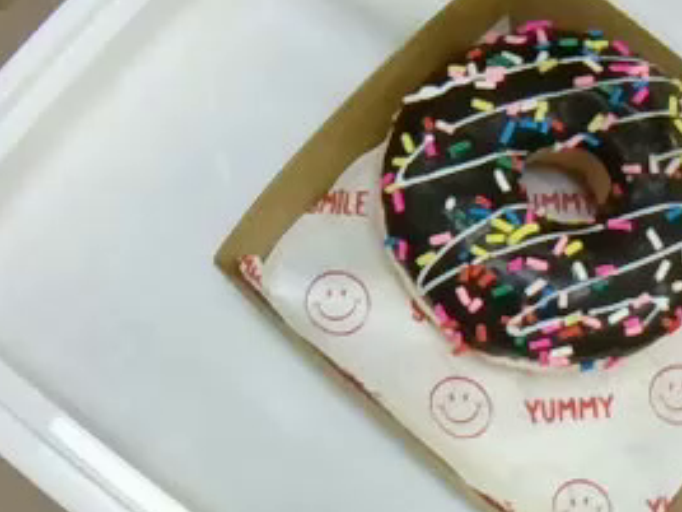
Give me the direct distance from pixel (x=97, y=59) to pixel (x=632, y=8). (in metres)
around 0.165 metres
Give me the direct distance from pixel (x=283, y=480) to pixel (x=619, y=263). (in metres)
around 0.103 metres
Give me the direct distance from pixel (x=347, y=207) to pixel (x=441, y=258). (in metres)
around 0.039 metres
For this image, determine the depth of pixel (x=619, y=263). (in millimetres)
around 217 millimetres
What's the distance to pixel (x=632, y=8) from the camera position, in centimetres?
around 28.1 centimetres
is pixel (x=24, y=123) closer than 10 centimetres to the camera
no
